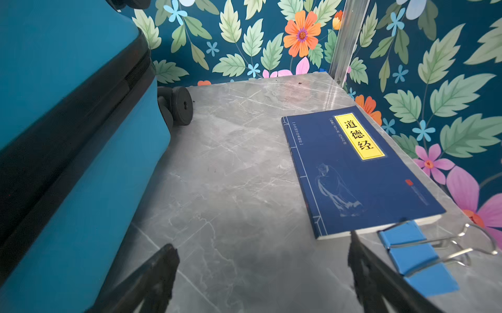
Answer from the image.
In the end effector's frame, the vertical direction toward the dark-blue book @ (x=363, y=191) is down.
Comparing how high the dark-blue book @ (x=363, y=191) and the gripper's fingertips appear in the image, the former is higher.
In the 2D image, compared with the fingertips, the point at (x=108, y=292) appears lower.
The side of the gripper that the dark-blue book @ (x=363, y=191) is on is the right.
